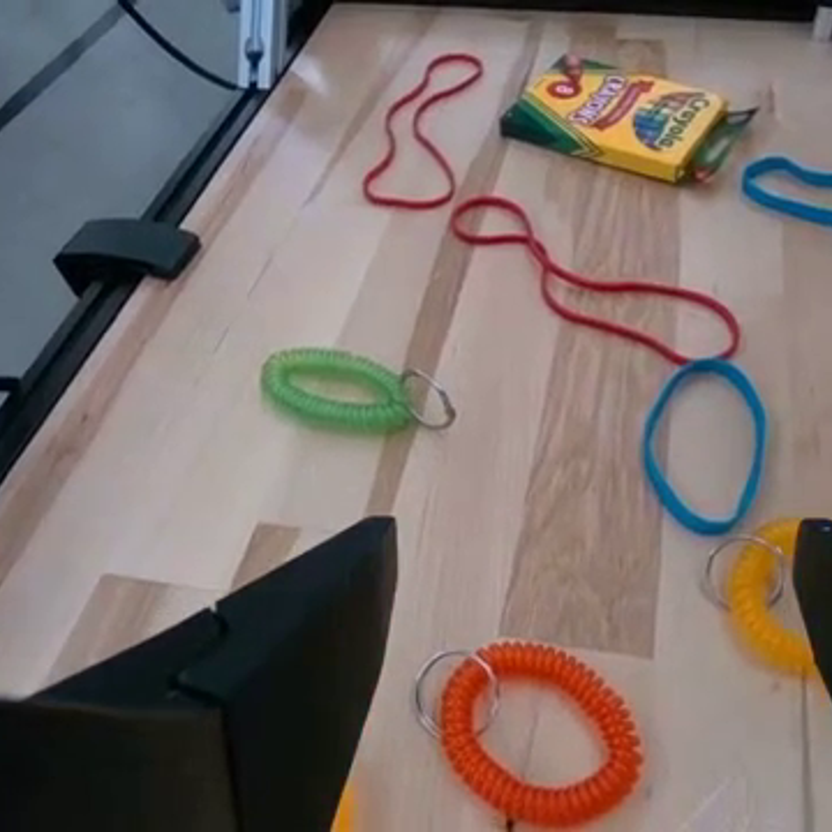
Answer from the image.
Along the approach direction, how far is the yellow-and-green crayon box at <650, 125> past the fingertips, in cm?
29.5 centimeters.

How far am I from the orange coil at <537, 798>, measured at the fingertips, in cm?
11.5 centimeters.

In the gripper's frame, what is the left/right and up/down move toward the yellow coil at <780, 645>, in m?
0.062 meters right / 0.081 meters down.

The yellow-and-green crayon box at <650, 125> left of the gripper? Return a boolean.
False

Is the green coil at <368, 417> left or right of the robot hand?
Left.

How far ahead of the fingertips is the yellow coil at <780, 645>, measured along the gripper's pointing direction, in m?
0.083 meters.

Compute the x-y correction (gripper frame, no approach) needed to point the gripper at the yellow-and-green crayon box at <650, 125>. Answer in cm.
5.0 centimeters right / 6.1 centimeters up.

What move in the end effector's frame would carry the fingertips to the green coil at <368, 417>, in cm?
6.7 centimeters left / 3.9 centimeters down / 15.9 centimeters forward.

